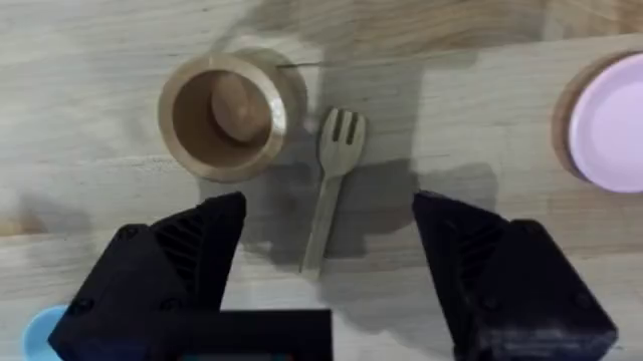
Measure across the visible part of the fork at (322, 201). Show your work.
Actual size ≈ 11.1 cm
Edges: (300, 272), (350, 111)
Size in the image = √((350 − 300)² + (272 − 111)²) = 169 px
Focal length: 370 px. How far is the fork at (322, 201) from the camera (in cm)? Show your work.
Depth = focal length × actual size ÷ size in the image = 370 × 11.1 ÷ 169 = 24.3 cm
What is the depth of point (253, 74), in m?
0.159
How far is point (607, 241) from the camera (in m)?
0.239
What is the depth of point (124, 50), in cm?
21.2
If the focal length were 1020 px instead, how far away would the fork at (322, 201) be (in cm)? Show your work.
Depth = focal length × actual size ÷ size in the image = 1020 × 11.1 ÷ 169 = 67.0 cm
